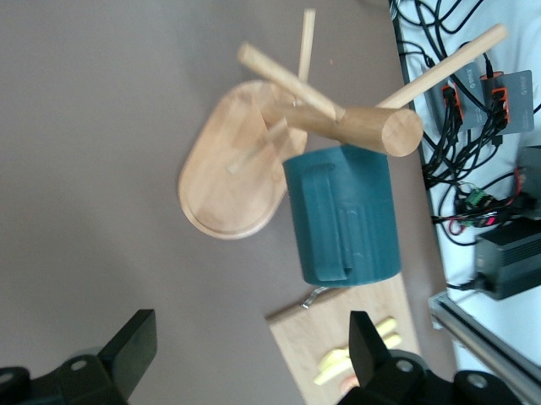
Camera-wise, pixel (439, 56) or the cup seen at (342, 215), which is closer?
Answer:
The cup seen at (342, 215)
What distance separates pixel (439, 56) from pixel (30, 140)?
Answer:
Around 543mm
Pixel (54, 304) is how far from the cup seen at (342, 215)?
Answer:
Around 426mm
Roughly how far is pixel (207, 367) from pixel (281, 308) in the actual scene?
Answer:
Around 157mm
